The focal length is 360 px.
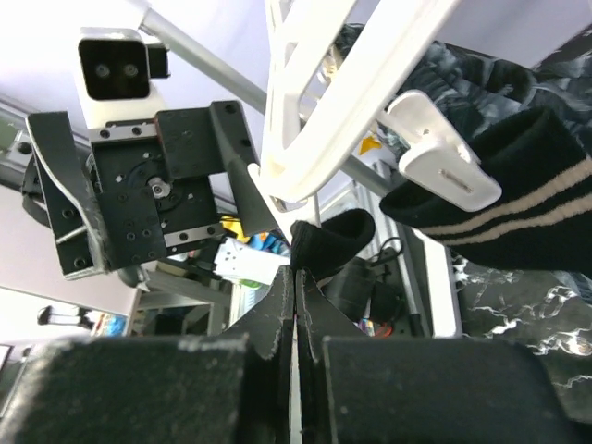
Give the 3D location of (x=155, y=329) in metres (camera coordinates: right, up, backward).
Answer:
(-1.103, -0.797, -2.765)

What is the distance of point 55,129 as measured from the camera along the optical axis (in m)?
0.212

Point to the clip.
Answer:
(444, 157)

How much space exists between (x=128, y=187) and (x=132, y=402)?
24.4cm

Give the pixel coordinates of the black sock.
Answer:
[499,185]

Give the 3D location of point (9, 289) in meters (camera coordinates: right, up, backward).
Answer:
(-1.498, -0.331, -1.850)

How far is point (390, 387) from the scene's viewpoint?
0.033 m

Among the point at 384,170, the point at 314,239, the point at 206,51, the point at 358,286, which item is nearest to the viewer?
the point at 314,239

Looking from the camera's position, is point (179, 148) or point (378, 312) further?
point (378, 312)

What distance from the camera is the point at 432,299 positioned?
508 millimetres

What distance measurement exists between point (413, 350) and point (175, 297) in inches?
109.57

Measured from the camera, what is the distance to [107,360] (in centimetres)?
3.2

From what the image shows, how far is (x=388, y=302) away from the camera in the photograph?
54.9cm

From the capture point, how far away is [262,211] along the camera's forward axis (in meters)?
0.220

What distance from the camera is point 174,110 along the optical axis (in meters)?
0.260

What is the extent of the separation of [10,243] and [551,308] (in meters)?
2.355

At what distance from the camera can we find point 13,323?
248.5 cm

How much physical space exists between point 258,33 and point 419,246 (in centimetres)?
41.7

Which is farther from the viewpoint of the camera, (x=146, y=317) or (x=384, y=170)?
(x=146, y=317)
